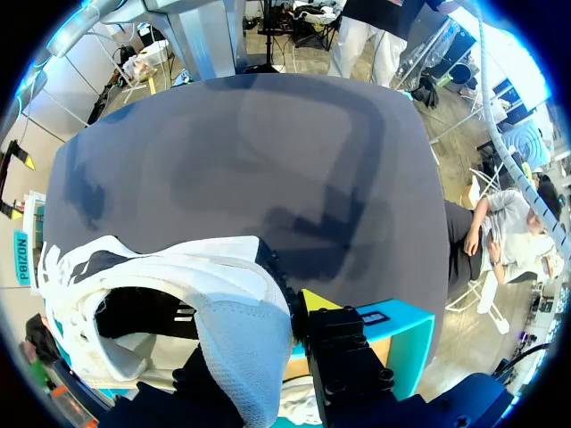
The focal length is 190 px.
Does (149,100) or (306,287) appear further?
(149,100)

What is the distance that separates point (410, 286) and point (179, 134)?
70.6 cm

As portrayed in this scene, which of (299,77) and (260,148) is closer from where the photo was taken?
(260,148)

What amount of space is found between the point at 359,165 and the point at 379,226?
15.2cm

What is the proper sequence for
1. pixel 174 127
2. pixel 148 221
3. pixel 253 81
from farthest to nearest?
pixel 253 81 > pixel 174 127 > pixel 148 221

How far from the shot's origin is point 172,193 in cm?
37.2

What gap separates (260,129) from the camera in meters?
0.406

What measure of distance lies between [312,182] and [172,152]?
346 millimetres

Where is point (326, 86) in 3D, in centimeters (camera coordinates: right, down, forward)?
(12.5, -38.5, 44.1)

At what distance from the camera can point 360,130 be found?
0.425 m

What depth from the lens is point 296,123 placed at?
0.414 metres

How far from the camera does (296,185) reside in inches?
15.45

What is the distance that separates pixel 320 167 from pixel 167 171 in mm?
360

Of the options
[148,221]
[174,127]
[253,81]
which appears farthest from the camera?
[253,81]

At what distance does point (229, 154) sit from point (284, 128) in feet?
0.461

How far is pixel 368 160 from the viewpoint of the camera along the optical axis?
41.4 cm

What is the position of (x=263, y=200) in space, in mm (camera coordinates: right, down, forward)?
(-42, -37, 384)

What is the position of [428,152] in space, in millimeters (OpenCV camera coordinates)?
(457, -210, 440)

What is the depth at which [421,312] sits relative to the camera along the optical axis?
260 mm

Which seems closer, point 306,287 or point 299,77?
point 306,287

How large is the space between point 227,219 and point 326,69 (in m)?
1.809

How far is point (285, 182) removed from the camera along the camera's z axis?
392mm

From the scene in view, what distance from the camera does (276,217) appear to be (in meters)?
0.381
